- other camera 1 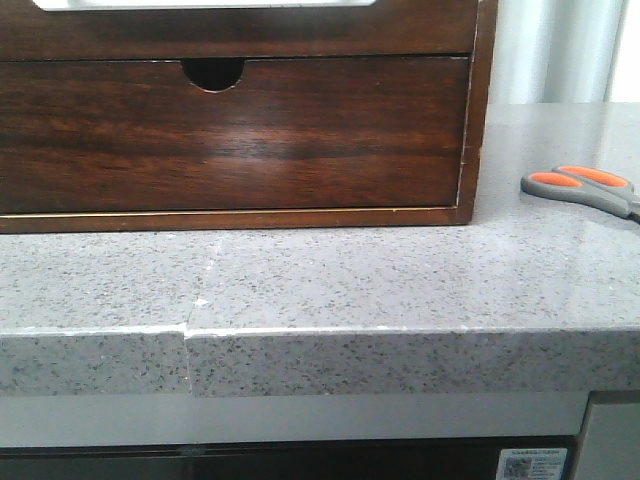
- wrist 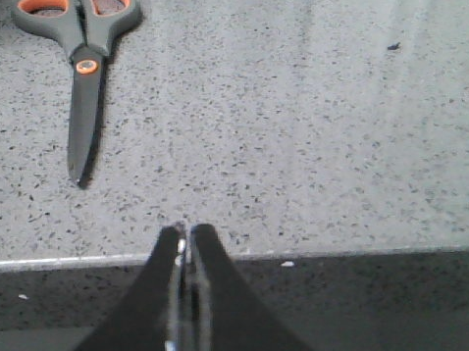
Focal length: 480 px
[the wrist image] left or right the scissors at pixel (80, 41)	left
